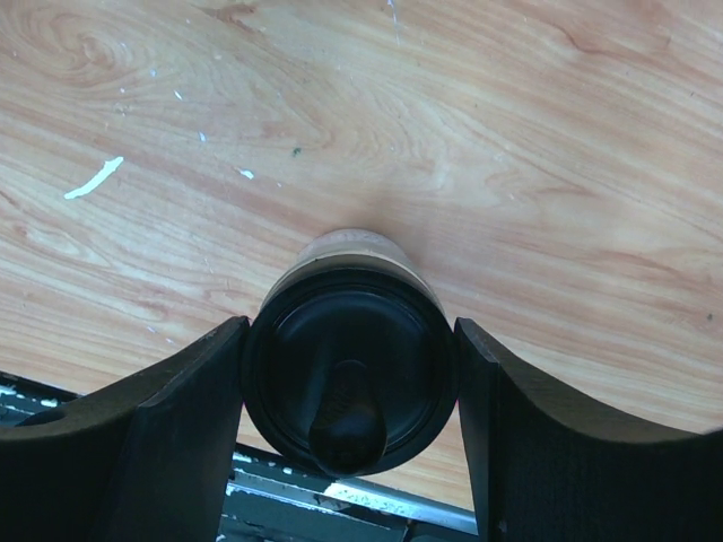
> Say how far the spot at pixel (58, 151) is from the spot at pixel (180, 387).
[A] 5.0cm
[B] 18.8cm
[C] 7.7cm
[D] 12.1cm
B
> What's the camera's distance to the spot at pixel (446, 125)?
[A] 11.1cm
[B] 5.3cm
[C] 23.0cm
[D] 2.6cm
C
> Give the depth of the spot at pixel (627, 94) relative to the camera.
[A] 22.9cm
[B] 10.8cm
A
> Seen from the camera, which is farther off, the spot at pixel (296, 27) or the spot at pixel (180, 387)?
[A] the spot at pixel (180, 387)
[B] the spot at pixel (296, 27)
B
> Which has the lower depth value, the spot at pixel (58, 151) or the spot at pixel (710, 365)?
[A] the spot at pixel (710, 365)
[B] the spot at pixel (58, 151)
B
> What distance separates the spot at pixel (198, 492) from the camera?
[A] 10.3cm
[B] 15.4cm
A
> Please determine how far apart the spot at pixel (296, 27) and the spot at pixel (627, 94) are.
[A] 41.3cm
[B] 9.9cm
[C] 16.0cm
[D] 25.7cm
C
